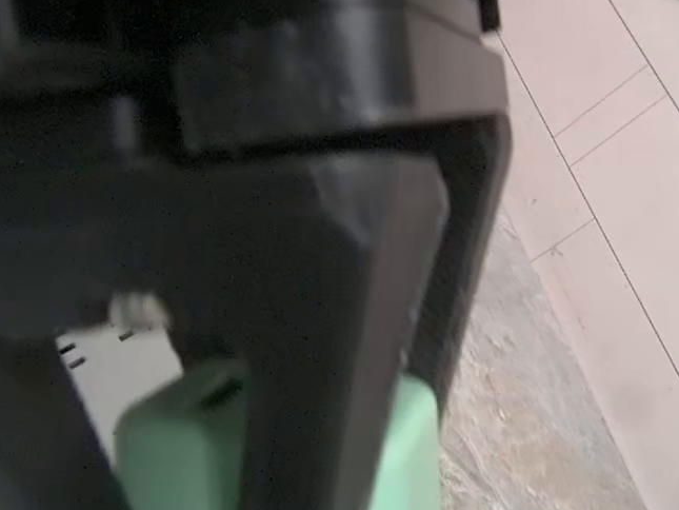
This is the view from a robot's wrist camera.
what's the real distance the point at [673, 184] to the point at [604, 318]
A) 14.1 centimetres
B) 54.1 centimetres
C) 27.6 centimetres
A
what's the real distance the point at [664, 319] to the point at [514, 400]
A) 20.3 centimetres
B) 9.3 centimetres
A
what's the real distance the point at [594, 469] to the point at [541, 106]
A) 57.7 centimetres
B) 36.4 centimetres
B
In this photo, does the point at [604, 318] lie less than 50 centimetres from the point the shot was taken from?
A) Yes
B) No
B
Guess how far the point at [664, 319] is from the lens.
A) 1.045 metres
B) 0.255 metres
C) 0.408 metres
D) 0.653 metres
D
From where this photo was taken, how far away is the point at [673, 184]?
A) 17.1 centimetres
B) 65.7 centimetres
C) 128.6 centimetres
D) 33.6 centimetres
B
